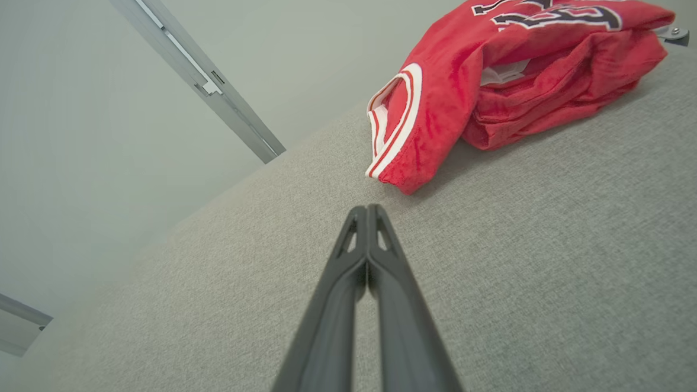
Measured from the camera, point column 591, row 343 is 13.0 centimetres away.
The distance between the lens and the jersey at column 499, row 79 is 20.5 centimetres.
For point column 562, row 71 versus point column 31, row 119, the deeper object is point column 31, row 119.
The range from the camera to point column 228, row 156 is 79.5 centimetres.
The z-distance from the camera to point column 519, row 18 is 21.7 centimetres.
